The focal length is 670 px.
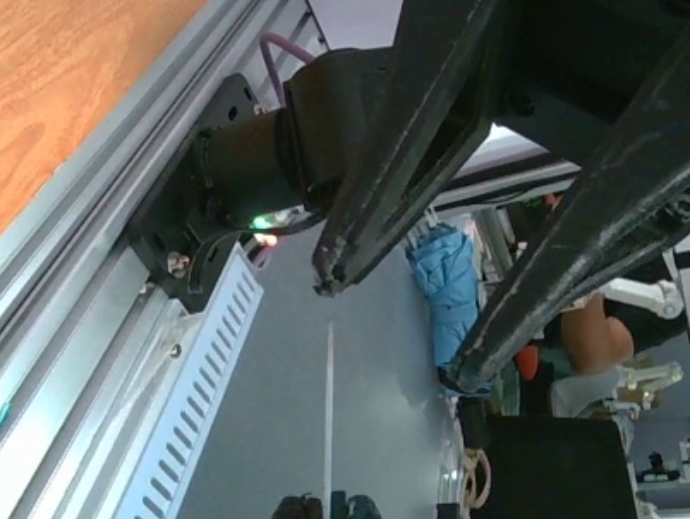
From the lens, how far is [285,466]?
18.05 inches

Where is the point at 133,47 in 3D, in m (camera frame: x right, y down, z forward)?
(-0.129, -0.129, 0.410)

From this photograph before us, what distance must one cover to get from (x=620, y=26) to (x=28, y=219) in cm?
26.9

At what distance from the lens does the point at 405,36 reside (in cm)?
12.1

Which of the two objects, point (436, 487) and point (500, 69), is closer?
point (500, 69)

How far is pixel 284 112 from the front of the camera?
15.73 inches

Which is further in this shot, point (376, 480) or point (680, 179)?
point (376, 480)

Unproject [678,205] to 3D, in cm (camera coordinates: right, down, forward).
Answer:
(6.9, -1.1, 14.3)

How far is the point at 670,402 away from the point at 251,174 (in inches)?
139.66

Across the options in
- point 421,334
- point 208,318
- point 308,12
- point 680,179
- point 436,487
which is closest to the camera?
point 680,179

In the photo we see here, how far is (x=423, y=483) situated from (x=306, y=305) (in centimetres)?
28.4

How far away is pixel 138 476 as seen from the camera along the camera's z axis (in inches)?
12.93

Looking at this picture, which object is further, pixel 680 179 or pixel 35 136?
pixel 35 136

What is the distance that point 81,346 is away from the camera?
1.049 ft

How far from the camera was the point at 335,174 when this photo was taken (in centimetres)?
36.8

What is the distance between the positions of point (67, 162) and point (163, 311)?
9.5cm

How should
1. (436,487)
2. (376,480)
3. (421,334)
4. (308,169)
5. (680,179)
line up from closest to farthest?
(680,179) → (308,169) → (376,480) → (436,487) → (421,334)

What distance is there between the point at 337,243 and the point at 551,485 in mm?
1411

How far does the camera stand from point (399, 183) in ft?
0.405

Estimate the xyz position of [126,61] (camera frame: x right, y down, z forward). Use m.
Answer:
(-0.131, -0.118, 0.402)

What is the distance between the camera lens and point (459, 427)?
0.859 m

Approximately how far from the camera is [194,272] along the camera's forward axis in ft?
1.305
